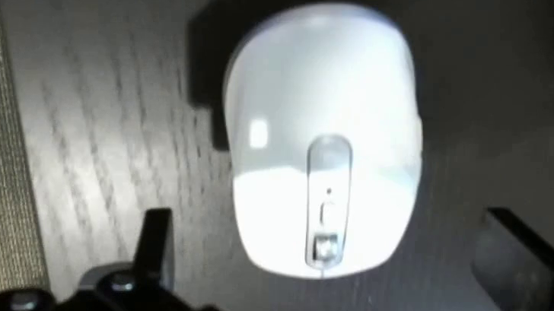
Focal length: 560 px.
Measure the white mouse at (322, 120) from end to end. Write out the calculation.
True size ≈ 9.0 cm
Endpoints: (310, 5), (339, 276)
Apparent size = √((339 − 310)² + (276 − 5)²) = 273 px
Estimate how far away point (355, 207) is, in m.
0.18
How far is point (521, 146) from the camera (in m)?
0.20
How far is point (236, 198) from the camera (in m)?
0.18
